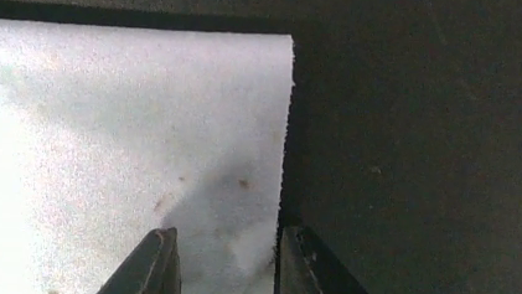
**Find the left/right offset of the cloth at <6, 156> relative to the tips of the gripper. Roughly is fine.**
0.04m left

**Tell me whether the cloth at <6, 156> is above or below the gripper axis in the wrist view, and how far. Roughly is fine.**
0.02m up

**How far is the cloth at <6, 156> from me, looking through this camera? Roughly is fine.**
0.09m

